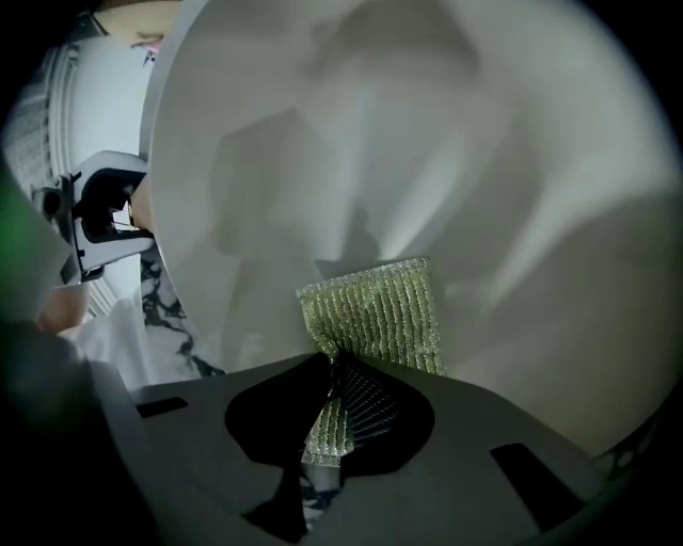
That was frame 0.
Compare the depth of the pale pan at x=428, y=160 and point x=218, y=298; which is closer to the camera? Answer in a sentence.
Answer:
In this photo, of the pale pan at x=428, y=160 and point x=218, y=298, the one closer to the camera is the pale pan at x=428, y=160.
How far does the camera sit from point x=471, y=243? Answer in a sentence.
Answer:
Point x=471, y=243 is at a depth of 3.0 inches.
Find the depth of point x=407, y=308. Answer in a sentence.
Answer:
Point x=407, y=308 sits 3.9 inches from the camera.
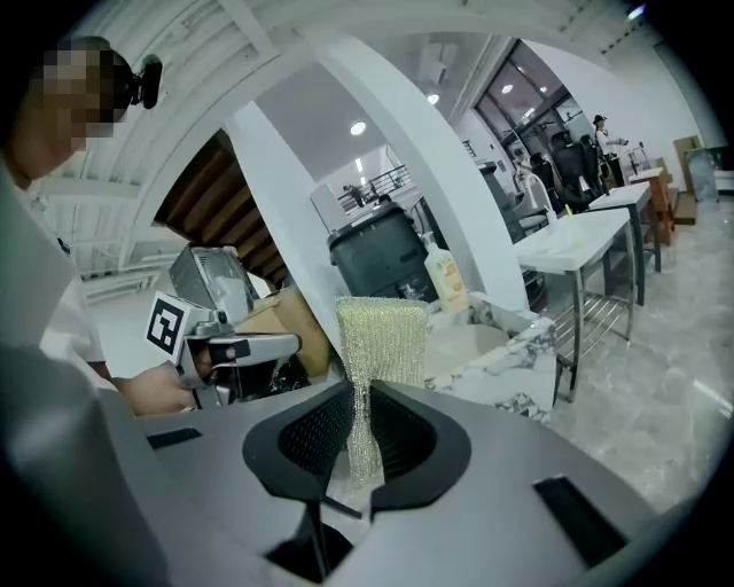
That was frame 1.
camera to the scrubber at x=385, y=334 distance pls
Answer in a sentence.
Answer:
The estimated depth of the scrubber at x=385, y=334 from the camera is 4.3 inches.
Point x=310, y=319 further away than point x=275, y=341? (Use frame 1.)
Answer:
yes
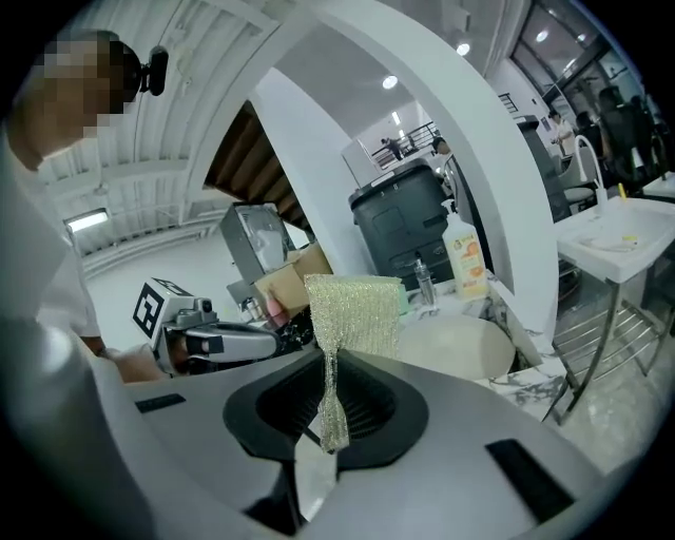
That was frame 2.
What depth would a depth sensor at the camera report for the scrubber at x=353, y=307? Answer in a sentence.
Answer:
In this image, the depth of the scrubber at x=353, y=307 is roughly 4.3 inches.
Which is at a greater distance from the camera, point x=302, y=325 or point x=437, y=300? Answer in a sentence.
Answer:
In terms of distance to the camera, between point x=302, y=325 and point x=437, y=300 the larger belongs to point x=302, y=325.
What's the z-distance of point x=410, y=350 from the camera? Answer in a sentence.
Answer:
Point x=410, y=350 is at a depth of 16.9 inches.
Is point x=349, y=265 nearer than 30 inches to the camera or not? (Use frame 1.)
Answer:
no
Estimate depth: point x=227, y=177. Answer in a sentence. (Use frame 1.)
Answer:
Relative to the camera, point x=227, y=177 sits at a depth of 51.9 inches.
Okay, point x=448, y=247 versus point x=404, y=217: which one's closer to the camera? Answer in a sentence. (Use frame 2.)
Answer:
Of point x=448, y=247 and point x=404, y=217, the lower depth value goes to point x=448, y=247.
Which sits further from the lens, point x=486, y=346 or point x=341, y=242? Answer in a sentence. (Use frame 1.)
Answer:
Measured from the camera, the farther of point x=341, y=242 and point x=486, y=346 is point x=341, y=242.
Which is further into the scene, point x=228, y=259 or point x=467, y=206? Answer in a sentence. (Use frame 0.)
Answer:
Of point x=228, y=259 and point x=467, y=206, the one farther from the camera is point x=228, y=259.
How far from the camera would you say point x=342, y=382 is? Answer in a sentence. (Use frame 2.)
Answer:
From the lens, point x=342, y=382 is about 3.7 inches away.
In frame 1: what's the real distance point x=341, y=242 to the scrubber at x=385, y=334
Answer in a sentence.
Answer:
The distance of point x=341, y=242 from the scrubber at x=385, y=334 is about 38.9 inches.
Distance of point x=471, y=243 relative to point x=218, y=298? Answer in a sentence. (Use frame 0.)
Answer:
Between point x=218, y=298 and point x=471, y=243, the distance is 6.9 inches.
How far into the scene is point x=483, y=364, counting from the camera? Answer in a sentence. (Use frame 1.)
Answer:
Point x=483, y=364 sits 11.1 inches from the camera.
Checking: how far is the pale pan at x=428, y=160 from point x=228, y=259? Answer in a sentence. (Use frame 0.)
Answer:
distance from the pale pan at x=428, y=160 to point x=228, y=259 is roughly 5.9 inches
